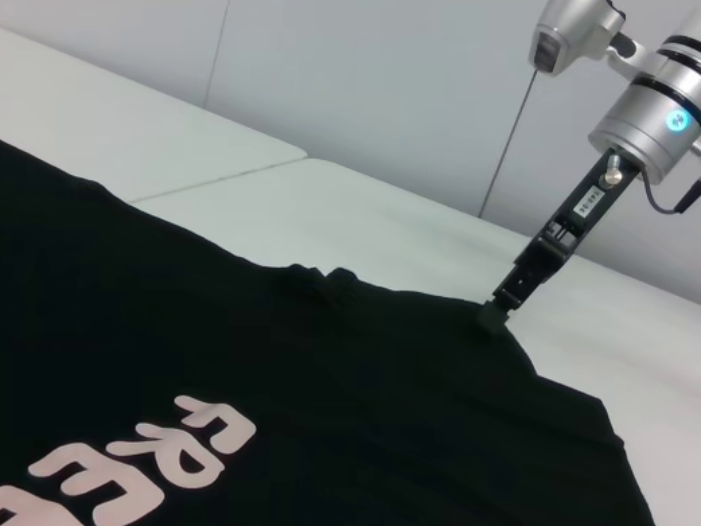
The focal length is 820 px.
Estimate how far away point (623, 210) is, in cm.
78.6
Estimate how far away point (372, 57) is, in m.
0.856
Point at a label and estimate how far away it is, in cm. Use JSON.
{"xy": [595, 193], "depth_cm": 49.7}
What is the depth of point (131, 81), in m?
0.980
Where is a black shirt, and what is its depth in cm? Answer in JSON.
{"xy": [334, 419], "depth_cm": 40.8}
